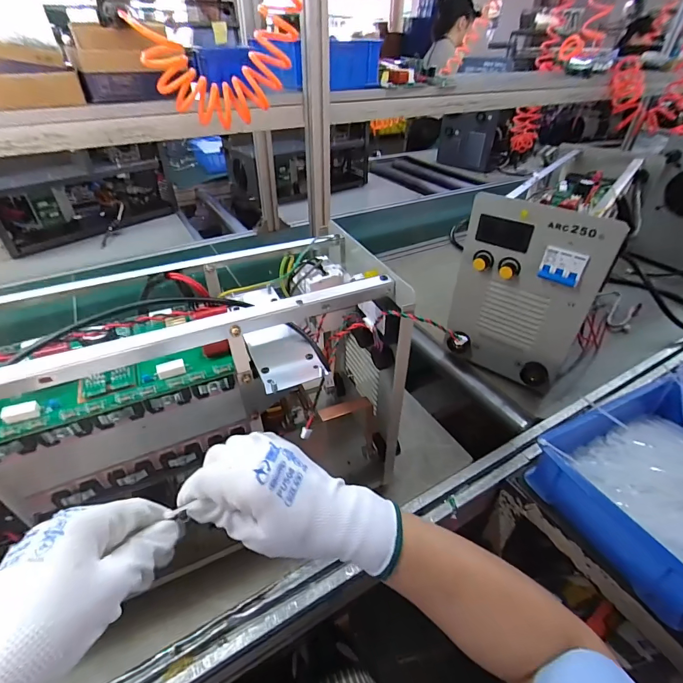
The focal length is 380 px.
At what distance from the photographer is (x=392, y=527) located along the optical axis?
290mm

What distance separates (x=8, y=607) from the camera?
189mm

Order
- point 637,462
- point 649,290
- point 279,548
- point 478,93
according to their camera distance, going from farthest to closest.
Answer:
point 478,93
point 649,290
point 637,462
point 279,548

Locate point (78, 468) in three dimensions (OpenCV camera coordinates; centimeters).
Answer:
(-43.0, 20.8, 61.9)

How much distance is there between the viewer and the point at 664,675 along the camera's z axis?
0.555m

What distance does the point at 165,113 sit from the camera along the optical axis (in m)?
0.650

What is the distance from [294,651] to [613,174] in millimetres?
978

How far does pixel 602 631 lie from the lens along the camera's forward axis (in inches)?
25.21

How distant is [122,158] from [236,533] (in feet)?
4.520

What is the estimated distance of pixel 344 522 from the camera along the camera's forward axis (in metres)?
0.280

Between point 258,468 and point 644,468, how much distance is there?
50.4 cm

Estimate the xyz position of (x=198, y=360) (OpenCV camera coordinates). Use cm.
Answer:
(-13.2, 1.8, 34.8)

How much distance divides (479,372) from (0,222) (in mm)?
1290

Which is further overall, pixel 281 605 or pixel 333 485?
pixel 281 605

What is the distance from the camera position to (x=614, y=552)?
0.423 m

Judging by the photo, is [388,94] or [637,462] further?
[388,94]

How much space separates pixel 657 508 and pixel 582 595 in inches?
13.67

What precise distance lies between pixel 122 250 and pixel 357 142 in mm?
1010

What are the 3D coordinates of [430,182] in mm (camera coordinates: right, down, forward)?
(474, -852, 2024)

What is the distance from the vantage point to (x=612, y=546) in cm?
42.2

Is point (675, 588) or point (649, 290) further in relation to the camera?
point (649, 290)

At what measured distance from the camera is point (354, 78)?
83.5 cm

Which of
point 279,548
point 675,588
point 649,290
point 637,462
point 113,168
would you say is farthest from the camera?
point 113,168
